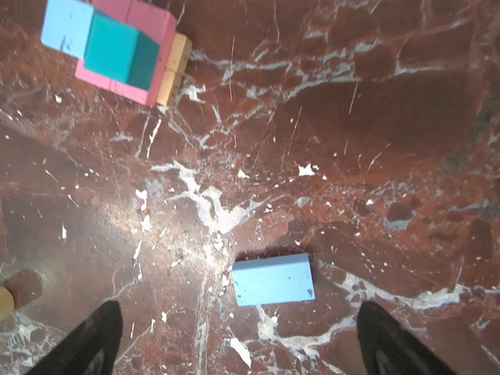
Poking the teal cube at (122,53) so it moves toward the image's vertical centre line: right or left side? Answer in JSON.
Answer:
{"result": "left"}
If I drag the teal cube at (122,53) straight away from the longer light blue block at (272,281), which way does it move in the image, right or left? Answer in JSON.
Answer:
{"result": "left"}
